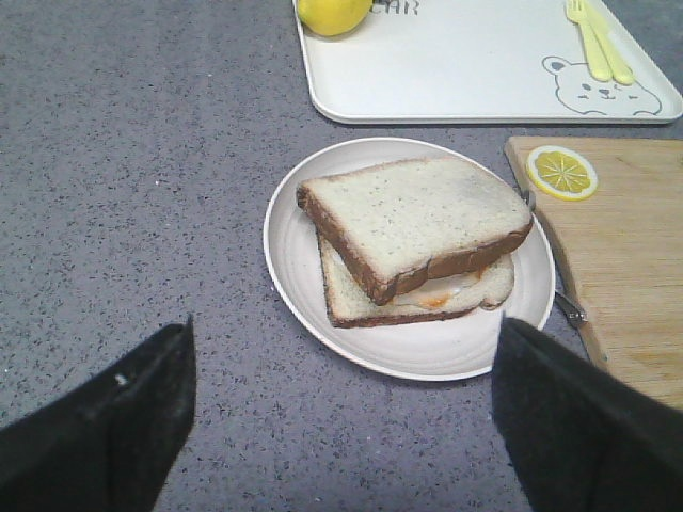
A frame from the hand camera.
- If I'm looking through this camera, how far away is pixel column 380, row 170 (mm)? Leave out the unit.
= 369
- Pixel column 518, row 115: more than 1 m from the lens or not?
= no
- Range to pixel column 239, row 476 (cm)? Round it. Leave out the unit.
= 27
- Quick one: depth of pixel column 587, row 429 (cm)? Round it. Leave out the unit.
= 8
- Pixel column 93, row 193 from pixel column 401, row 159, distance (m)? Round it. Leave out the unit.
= 0.23
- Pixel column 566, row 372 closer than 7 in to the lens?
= yes
